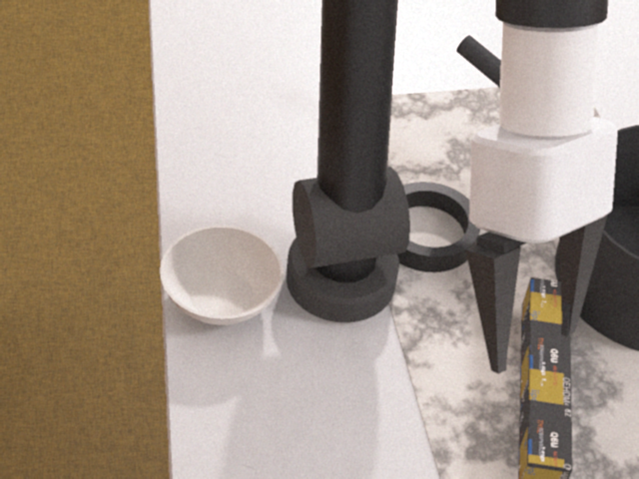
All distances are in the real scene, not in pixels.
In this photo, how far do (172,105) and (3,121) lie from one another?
1.228 m

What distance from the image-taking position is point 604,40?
1.493m

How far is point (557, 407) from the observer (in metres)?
1.074

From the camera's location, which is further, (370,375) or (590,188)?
(370,375)

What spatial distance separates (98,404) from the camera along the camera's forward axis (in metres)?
2.061

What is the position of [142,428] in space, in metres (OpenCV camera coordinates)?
(-0.287, 0.306, 2.037)

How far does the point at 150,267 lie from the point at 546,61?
1643mm

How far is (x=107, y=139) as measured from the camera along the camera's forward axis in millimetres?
2478

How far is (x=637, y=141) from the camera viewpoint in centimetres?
123.2

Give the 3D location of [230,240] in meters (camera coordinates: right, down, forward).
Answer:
(-0.085, 0.001, 1.196)

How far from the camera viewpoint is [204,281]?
118.8cm

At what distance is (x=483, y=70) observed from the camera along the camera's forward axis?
4.046 ft

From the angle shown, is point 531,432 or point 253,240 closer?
point 531,432

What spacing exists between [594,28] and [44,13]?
7.201 feet

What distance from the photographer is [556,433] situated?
3.464 feet

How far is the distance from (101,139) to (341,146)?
1.491m

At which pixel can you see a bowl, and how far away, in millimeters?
(222, 273), 1196 millimeters

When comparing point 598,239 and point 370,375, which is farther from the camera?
point 370,375
